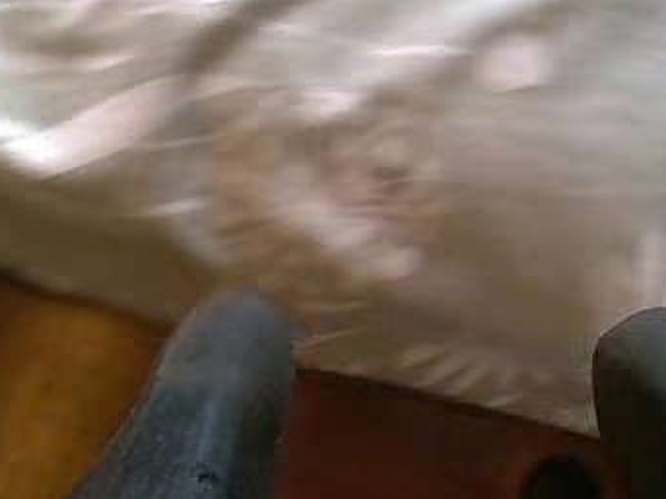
the surface at [358, 307]–the surface at [272, 259] distance: 4.6 cm
the surface at [146, 457] camera distance: 6.5 cm
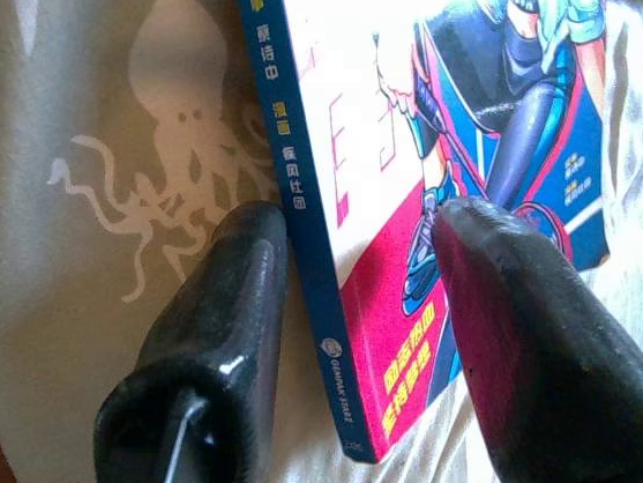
the surface at [176, 142]–the surface at [96, 228] distance: 2.3 cm
the surface at [216, 192] camera distance: 10.1 cm
